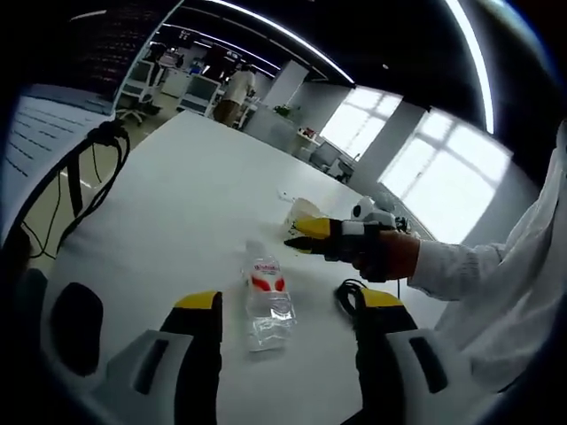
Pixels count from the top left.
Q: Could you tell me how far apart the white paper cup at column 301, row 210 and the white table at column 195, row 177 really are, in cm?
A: It's about 26.2 cm.
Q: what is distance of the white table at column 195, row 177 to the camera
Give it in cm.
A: About 40.0 cm from the camera.
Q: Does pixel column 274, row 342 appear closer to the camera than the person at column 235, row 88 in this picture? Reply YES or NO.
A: YES.
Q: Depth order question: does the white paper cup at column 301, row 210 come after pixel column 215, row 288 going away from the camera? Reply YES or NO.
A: YES.
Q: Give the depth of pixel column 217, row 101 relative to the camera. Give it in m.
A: Somewhere near 2.416 m.
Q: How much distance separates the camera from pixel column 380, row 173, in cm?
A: Estimated at 285.5 cm.
